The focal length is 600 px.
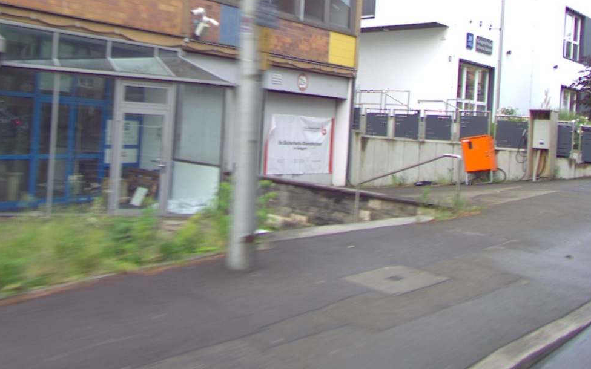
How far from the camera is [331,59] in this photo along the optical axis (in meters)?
18.7

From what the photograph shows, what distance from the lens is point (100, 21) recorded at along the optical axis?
39.6 ft

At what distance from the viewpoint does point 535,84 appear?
104 feet

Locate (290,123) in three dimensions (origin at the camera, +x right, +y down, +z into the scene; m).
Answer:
(-0.17, -1.78, 18.36)

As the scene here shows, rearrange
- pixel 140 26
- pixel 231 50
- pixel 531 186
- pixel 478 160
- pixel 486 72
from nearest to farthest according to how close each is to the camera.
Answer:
pixel 140 26
pixel 531 186
pixel 231 50
pixel 478 160
pixel 486 72

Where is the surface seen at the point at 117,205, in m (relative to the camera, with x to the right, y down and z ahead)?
(-3.92, 0.50, 13.07)

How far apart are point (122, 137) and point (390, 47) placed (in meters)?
15.2

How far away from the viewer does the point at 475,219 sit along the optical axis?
8752 mm

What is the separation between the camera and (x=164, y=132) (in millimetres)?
12226

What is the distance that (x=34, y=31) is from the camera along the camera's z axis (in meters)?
11.4

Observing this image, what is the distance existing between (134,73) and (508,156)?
34.6ft

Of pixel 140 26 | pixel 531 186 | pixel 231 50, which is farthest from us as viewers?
pixel 231 50

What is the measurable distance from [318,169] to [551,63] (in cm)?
1907

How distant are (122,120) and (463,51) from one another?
16090 millimetres

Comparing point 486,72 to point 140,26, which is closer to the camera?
point 140,26

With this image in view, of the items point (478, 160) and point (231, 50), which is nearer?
point (231, 50)

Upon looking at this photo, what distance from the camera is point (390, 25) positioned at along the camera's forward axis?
25474 millimetres

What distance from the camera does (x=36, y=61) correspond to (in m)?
11.0

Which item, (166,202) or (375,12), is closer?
(166,202)

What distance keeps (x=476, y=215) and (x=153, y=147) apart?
8.23 m

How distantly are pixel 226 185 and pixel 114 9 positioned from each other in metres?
4.43

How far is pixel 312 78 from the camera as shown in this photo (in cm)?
1833

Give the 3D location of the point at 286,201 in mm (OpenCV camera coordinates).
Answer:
(-203, 315, 11986)
